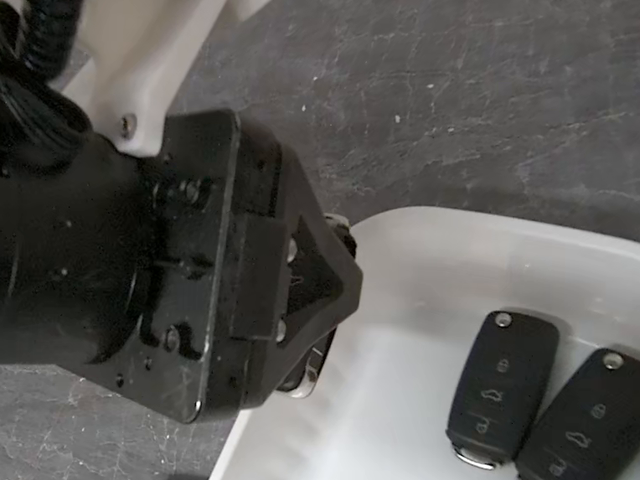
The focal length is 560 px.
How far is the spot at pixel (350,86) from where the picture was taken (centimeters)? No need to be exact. about 42 centimetres
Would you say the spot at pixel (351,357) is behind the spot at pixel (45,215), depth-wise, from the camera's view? yes
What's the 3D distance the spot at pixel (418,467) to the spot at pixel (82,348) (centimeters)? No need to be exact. about 20 centimetres
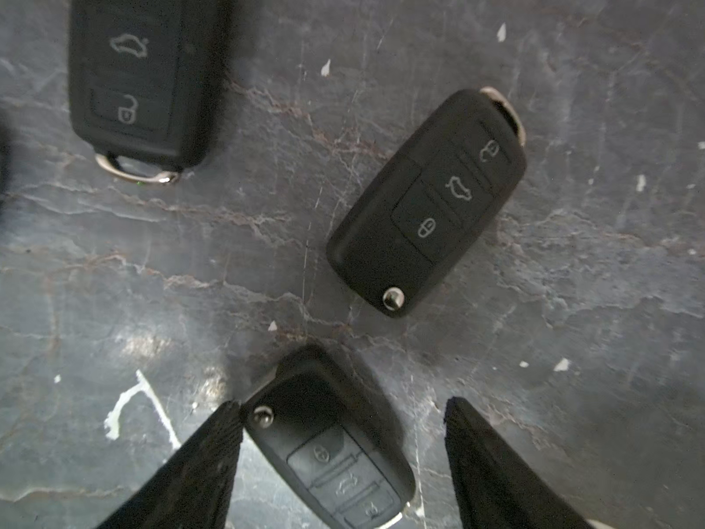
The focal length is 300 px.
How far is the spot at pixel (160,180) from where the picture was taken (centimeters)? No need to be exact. about 8 centimetres
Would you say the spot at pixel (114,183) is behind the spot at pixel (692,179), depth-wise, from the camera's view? no
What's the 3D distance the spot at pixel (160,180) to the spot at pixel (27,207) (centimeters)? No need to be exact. about 4 centimetres
